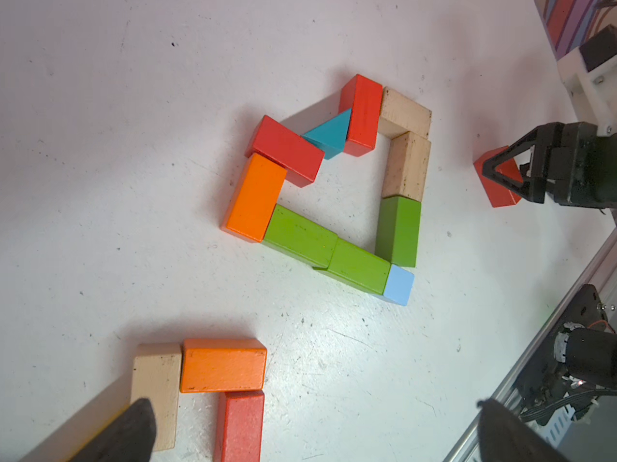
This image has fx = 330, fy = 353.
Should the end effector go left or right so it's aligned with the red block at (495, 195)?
right

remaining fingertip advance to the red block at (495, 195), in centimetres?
30.6 centimeters

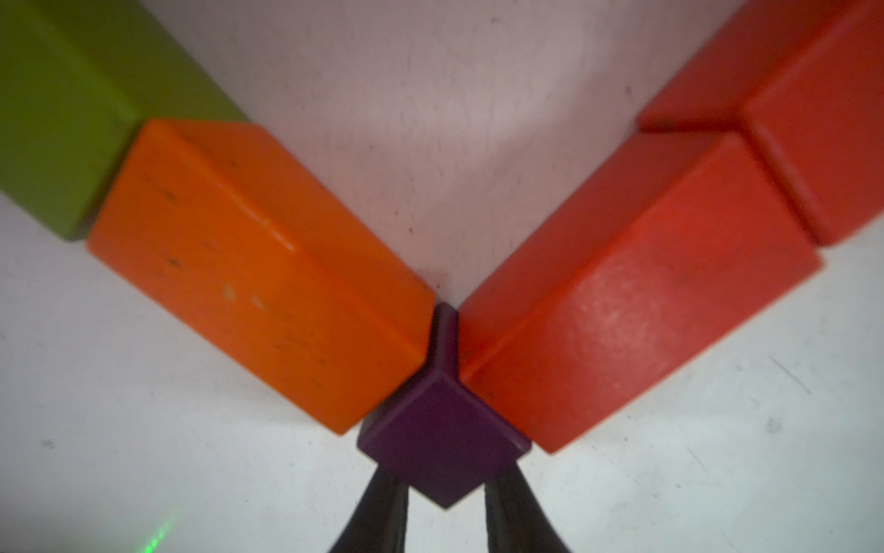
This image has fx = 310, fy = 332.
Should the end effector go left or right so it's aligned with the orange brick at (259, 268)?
left

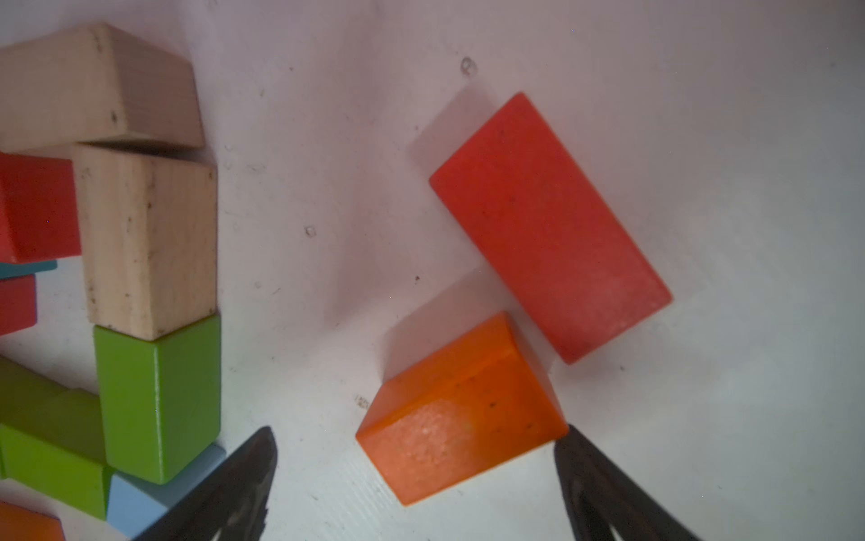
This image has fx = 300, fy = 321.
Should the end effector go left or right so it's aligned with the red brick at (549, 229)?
right

